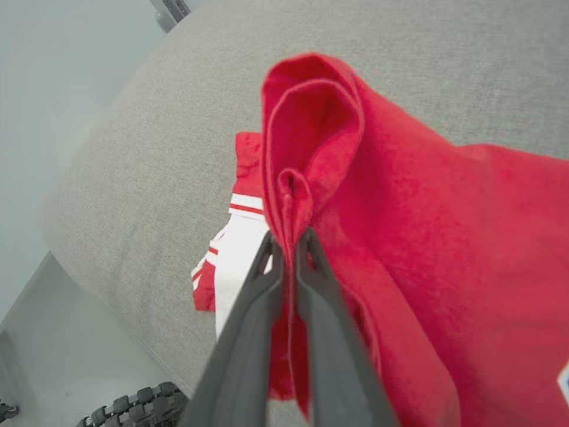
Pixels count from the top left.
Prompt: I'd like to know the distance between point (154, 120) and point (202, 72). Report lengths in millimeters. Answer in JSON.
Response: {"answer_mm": 86}

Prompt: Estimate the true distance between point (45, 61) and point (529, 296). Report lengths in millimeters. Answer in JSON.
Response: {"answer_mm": 1004}

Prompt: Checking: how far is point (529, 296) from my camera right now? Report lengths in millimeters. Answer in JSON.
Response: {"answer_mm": 143}

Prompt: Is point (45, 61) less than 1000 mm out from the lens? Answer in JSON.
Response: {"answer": true}

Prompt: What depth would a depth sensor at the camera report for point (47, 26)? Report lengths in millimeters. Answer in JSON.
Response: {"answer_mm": 676}

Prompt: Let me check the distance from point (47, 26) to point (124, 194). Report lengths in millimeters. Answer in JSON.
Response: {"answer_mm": 691}

